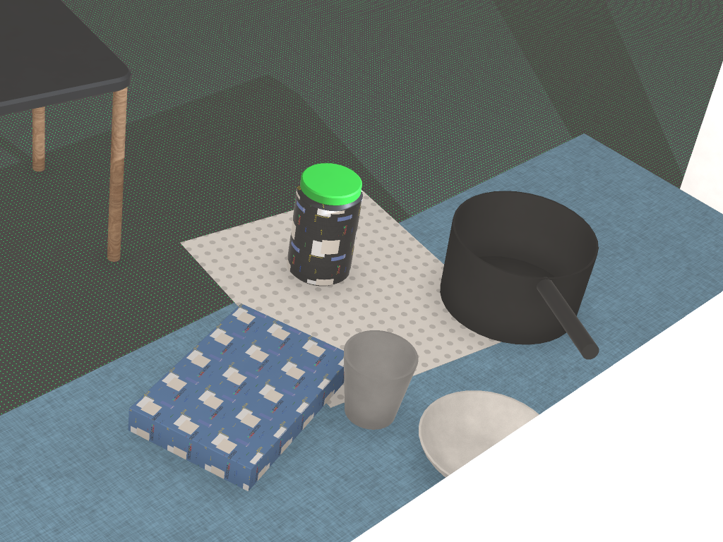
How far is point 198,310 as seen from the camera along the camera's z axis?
114.16 inches

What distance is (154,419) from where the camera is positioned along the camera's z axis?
1.588 m

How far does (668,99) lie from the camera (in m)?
3.939

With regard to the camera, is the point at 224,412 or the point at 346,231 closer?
the point at 224,412

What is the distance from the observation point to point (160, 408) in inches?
63.13

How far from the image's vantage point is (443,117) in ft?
12.071

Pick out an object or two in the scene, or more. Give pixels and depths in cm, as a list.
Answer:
- pot (522,250): 198.7 cm
- box (240,396): 164.0 cm

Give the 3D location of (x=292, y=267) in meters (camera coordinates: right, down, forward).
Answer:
(-0.094, -0.004, 1.887)

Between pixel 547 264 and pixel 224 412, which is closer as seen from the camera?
pixel 224 412

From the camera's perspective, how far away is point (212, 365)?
1.675m

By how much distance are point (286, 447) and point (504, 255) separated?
52.5 cm

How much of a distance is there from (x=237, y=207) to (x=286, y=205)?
117mm

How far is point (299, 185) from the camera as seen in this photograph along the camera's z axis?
1838mm

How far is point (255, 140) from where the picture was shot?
3.460 meters

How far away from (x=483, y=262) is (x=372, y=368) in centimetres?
21.3

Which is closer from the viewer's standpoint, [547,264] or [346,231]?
[346,231]

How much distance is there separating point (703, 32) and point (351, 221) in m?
2.795

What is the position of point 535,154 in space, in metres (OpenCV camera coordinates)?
(0.454, -0.305, 3.595)
